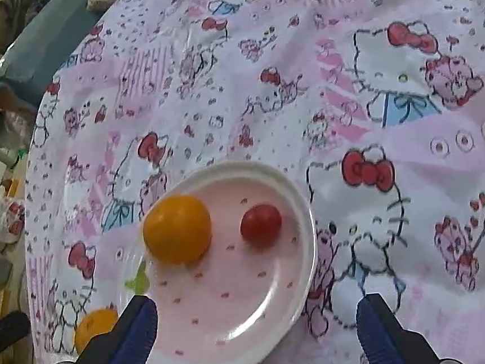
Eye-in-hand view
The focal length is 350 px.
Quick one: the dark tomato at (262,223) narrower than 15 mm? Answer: no
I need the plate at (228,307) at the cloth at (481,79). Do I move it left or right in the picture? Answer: right
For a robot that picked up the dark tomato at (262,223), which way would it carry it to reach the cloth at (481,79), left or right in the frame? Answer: right
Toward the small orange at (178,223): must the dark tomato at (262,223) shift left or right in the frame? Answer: left
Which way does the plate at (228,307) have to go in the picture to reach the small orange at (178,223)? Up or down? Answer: up
